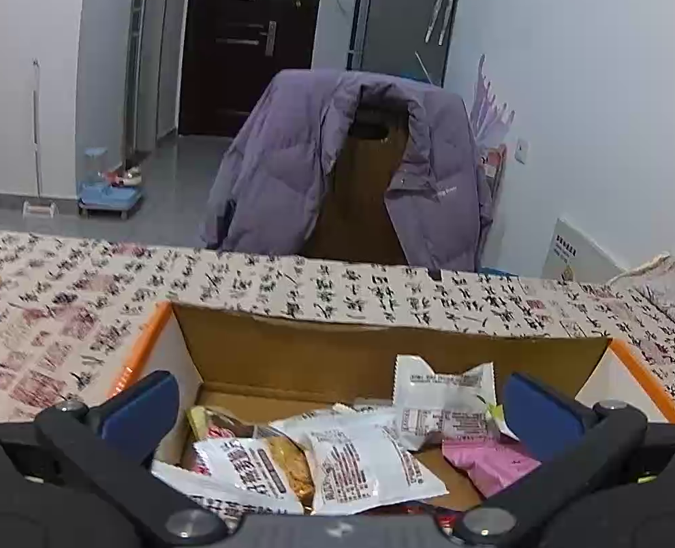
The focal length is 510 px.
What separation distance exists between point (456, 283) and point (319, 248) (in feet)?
2.014

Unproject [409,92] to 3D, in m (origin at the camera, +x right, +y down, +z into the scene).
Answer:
(0.150, -0.379, 1.015)

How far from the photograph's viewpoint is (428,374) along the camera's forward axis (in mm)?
328

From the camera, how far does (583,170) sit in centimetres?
134.4

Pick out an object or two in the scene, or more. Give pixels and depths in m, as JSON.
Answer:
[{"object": "desk", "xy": [88, 301], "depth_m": 0.429}, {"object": "open cardboard box", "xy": [278, 348], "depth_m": 0.337}]

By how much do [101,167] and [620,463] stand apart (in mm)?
3126

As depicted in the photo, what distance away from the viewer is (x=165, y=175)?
10.664 ft

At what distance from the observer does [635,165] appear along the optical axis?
1.095 metres

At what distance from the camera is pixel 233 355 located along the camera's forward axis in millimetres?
337

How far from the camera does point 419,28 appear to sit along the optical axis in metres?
2.668

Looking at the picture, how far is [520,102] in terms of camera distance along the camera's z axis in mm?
1777

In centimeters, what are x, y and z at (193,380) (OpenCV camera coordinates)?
(-9.7, 7.2, 33.0)

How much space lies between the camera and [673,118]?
0.937 meters

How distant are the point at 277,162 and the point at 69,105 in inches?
72.37

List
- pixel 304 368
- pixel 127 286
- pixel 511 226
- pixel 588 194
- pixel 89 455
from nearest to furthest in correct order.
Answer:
pixel 89 455 < pixel 304 368 < pixel 127 286 < pixel 588 194 < pixel 511 226

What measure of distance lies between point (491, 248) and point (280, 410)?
5.873 feet

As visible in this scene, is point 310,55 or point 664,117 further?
point 310,55

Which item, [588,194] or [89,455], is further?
[588,194]
